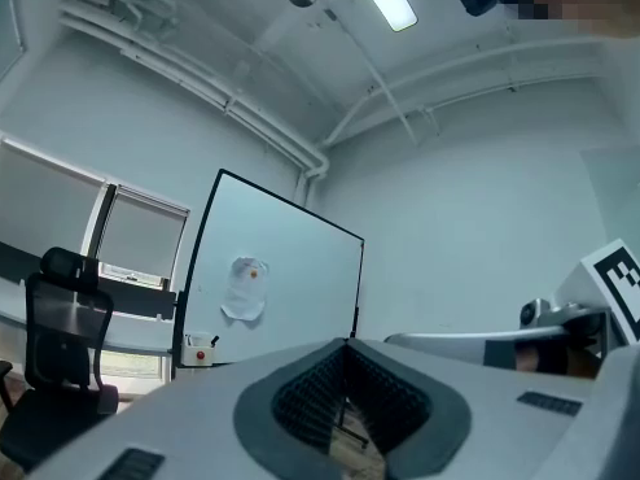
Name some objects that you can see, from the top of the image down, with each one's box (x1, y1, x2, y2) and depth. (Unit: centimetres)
whiteboard: [183, 170, 364, 363], 124.6 cm
white paper sheet: [222, 257, 268, 322], 88.0 cm

